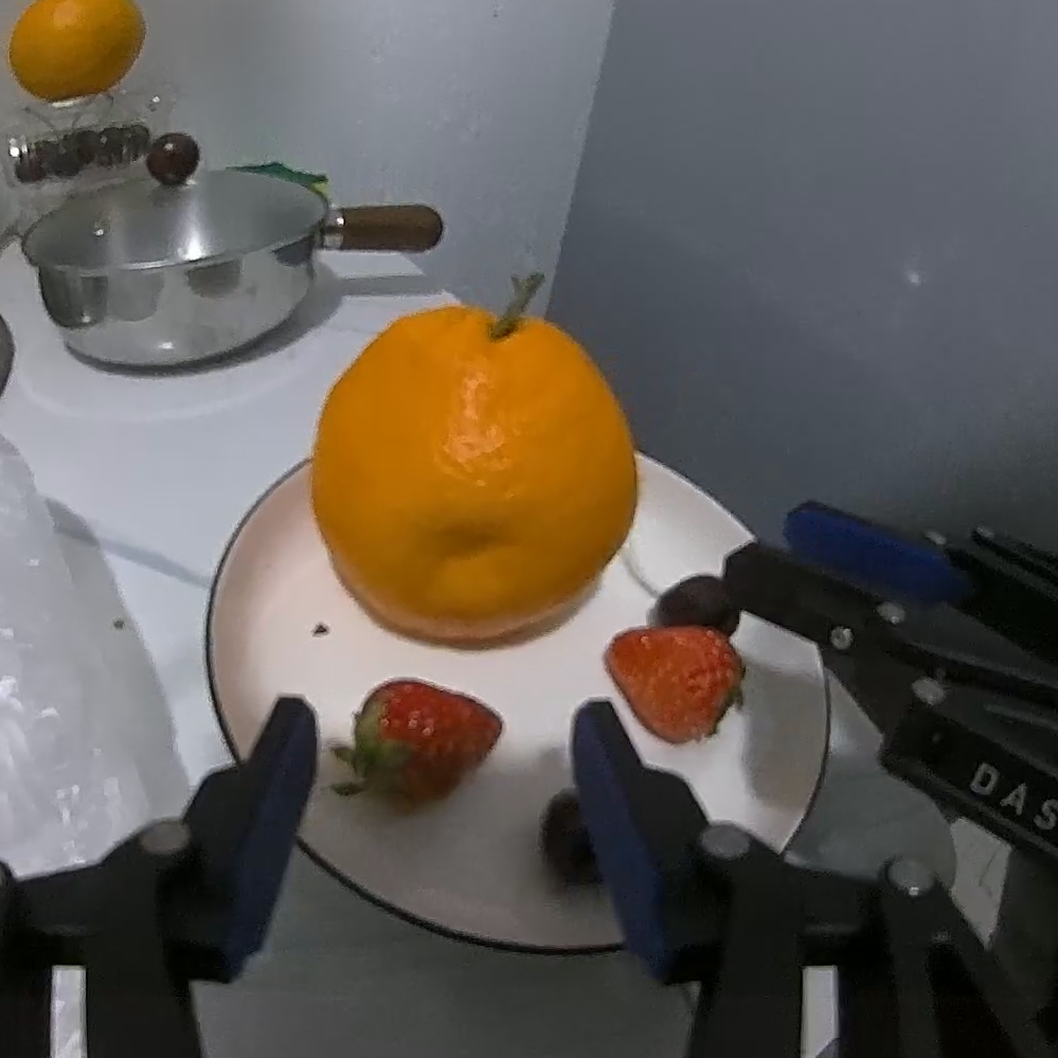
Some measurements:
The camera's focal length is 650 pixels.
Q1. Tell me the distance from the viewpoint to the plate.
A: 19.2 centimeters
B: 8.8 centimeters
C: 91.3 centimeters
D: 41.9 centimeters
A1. A

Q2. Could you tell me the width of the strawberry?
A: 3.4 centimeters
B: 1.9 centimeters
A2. A

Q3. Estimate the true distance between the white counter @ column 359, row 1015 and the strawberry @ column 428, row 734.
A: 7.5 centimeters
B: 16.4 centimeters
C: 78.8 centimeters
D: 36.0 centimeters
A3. A

